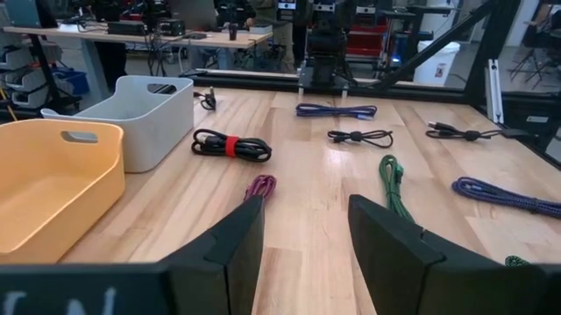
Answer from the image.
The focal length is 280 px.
> If we moved the white bin at (x=152, y=116) instead of the camera, which way sideways would it need to go to be horizontally centred in the photo? Format: JSON
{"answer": "right"}
> Is the hand placed to the left of the yellow plastic bin at (x=61, y=156)? Format: JSON
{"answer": false}
